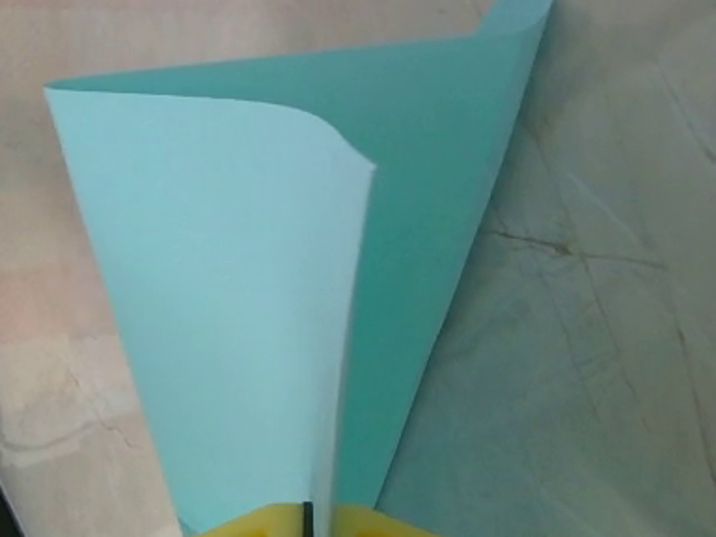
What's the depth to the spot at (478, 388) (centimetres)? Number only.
11.8
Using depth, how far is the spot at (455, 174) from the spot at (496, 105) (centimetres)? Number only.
1.0
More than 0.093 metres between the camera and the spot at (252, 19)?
yep
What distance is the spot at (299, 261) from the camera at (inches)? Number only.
3.4
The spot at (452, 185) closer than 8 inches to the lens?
yep
